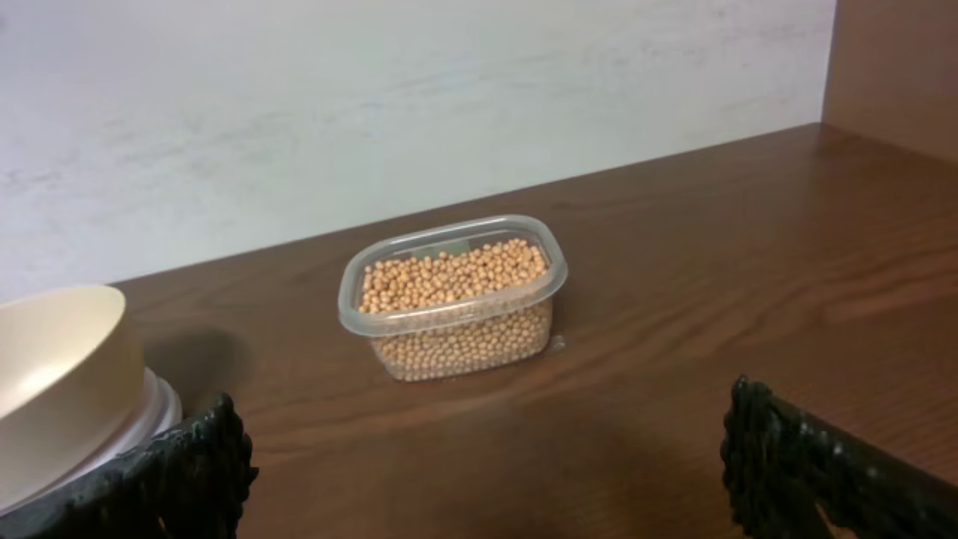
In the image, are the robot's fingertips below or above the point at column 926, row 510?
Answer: Above.
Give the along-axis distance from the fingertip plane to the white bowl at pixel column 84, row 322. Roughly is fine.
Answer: Approx. 23 centimetres.
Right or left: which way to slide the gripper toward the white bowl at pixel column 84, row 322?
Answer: Left!
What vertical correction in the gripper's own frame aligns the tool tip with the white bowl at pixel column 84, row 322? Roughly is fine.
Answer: 11 centimetres down.
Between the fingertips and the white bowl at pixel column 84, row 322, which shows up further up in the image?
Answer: The white bowl at pixel column 84, row 322.
